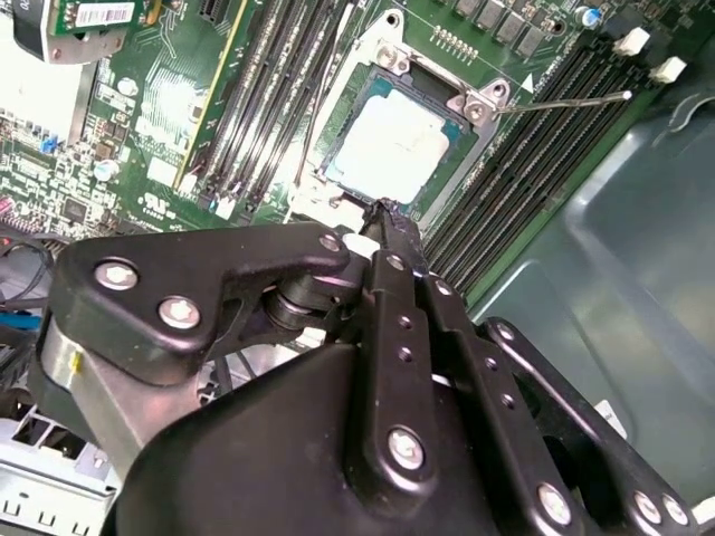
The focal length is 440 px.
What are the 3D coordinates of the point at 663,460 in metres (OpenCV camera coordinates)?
(0.090, 0.058, 0.128)

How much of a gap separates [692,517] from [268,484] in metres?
0.085

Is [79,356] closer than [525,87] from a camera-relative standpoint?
Yes

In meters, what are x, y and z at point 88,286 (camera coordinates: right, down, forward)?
(-0.041, 0.003, 0.067)

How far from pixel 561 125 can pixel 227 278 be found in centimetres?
18.1

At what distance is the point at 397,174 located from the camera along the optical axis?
213 mm

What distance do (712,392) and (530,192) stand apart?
0.397 feet

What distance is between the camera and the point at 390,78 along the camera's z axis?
194mm

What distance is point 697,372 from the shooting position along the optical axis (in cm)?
13.1

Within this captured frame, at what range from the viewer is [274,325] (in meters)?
0.112

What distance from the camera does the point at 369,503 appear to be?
6.1 centimetres

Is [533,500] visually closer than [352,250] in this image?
Yes

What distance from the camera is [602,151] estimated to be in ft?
0.689

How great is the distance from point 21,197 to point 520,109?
0.260m

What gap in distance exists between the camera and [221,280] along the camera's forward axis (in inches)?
3.35

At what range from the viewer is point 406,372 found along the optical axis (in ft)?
0.264

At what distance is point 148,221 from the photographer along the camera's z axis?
0.791ft

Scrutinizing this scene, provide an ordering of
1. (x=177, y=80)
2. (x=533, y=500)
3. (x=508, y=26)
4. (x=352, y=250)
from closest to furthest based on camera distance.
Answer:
(x=533, y=500)
(x=352, y=250)
(x=508, y=26)
(x=177, y=80)

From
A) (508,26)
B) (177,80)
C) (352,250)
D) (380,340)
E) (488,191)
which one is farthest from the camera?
(488,191)

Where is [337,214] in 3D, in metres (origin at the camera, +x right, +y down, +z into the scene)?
(-0.009, -0.025, 0.229)

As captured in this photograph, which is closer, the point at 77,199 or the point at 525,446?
the point at 525,446

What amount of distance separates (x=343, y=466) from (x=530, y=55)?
0.186m

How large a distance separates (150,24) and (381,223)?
0.452ft
